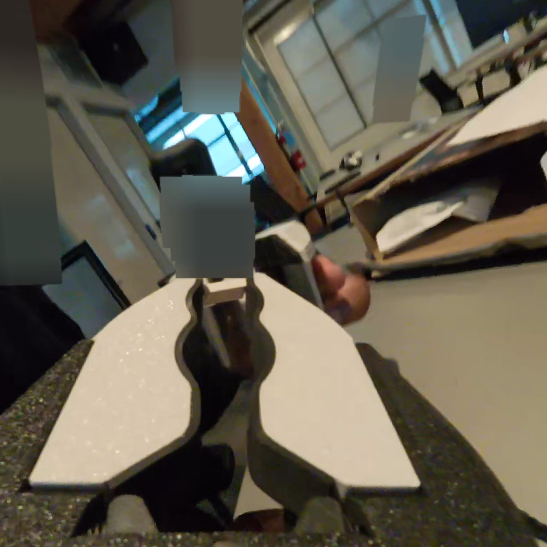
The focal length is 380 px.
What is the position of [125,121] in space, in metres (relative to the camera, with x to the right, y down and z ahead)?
(-1.688, -1.664, 4.185)

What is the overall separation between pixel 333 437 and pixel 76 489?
4.6 cm

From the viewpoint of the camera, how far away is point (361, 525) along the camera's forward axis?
0.195ft

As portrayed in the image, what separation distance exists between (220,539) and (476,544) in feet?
0.126

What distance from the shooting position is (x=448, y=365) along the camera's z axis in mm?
269

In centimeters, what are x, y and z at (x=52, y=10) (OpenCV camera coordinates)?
(-175.3, -202.7, 292.3)

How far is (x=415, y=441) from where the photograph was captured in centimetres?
7.3

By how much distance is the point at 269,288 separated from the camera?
117mm

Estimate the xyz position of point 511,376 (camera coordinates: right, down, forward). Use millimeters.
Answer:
(134, 62, 234)

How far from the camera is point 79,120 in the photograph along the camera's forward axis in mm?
3114

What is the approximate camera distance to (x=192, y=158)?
27.5 centimetres

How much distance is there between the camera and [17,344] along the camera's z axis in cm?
24.1

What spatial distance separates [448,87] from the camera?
4.073 m

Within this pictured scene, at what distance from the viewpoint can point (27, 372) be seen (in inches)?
9.22
